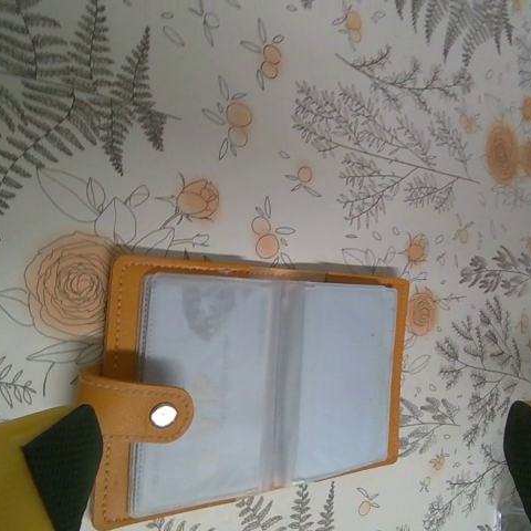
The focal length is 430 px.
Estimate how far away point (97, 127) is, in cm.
16.3
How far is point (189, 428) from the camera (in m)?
0.173
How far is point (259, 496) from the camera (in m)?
0.202
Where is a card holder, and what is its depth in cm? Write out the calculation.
Location: (276, 360)
Edge pixels: (233, 501), (247, 266)
Size in pixels = sqrt((247 - 233)^2 + (501 - 266)^2) = 235 px
Real size: about 10.1 cm
Depth = focal length * real size / size in pixels = 430 * 10.1 / 235 = 18.5 cm
